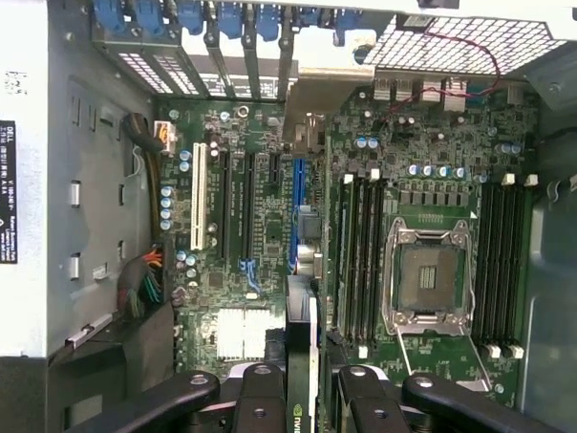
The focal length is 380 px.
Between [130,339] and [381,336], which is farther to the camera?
[381,336]

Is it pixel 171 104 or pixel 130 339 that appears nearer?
pixel 130 339

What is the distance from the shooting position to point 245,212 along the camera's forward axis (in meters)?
0.317

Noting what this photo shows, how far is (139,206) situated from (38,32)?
0.144 m

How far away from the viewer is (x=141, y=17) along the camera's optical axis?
0.627 feet

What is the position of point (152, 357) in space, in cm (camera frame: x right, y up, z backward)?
(-9.1, -9.4, -24.7)

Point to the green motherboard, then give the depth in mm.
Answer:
(258, 277), 320 mm

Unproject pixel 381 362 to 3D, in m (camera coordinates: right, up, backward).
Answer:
(0.082, -0.128, -0.327)

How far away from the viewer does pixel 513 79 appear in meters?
0.291

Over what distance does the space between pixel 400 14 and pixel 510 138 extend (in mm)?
211

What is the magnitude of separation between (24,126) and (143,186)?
0.132 metres

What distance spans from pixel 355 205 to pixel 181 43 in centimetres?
18.2

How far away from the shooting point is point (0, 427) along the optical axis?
0.170 m

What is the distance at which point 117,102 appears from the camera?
0.242 m

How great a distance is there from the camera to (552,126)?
30.9 cm

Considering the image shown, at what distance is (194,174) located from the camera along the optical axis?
301 mm

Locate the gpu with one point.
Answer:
[299,421]

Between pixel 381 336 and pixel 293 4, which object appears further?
pixel 381 336

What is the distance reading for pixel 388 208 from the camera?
0.323 metres
